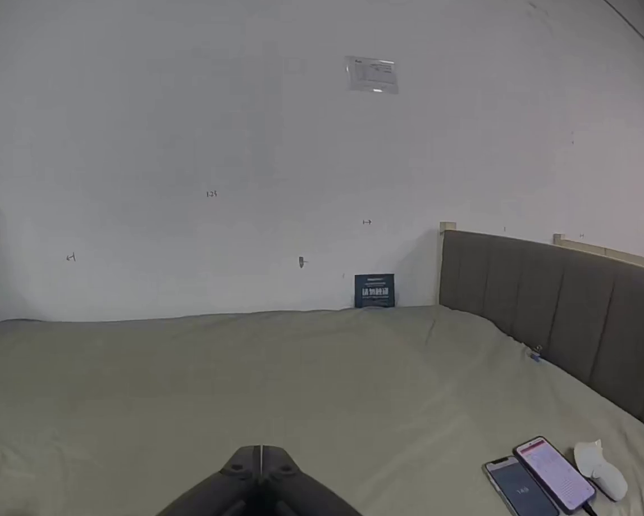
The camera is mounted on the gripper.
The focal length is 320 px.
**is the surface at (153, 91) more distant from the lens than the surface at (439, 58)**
No.

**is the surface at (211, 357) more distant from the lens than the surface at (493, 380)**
Yes.

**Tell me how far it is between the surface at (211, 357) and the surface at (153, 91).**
Just about 106.3 centimetres.

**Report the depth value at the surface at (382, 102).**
About 125.8 centimetres.

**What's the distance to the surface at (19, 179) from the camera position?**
Looks like 95.8 centimetres.

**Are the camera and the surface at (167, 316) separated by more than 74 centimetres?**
Yes.

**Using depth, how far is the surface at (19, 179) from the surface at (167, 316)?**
My estimate is 95.8 centimetres.

